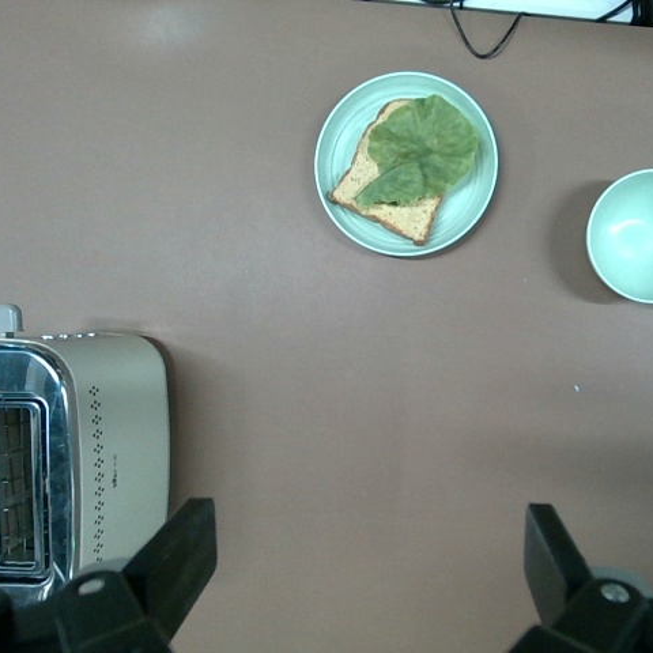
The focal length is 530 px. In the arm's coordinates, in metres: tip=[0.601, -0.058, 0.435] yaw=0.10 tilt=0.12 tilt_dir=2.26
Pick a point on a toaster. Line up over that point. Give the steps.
Toaster: pixel (65, 408)
Where the gripper would land: (421, 390)
Gap right in the picture ≈ -0.295 m
Gap up in the picture ≈ 0.004 m
Picture right, in the arm's axes = (cos(yaw), sin(yaw)) = (cos(0.10), sin(0.10)) = (0.995, 0.100)
Picture up, in the arm's axes = (-sin(yaw), cos(yaw)) = (-0.100, 0.995)
Move = gap right * picture right + gap up * picture up = -0.295 * (0.995, 0.100) + 0.004 * (-0.100, 0.995) = (-0.294, -0.026) m
New position = tip + move = (0.601, -0.058) + (-0.294, -0.026) = (0.307, -0.084) m
Length of the move = sqrt((-0.294)^2 + (-0.026)^2) = 0.295 m
Lined up before the move (within 0.02 m)? 0.295 >= 0.02, so no
